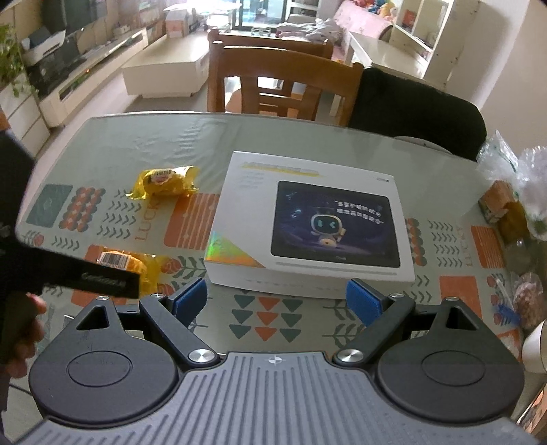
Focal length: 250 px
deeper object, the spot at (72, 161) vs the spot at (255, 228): spot at (72, 161)
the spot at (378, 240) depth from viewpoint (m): 0.30
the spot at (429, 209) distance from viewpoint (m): 0.44
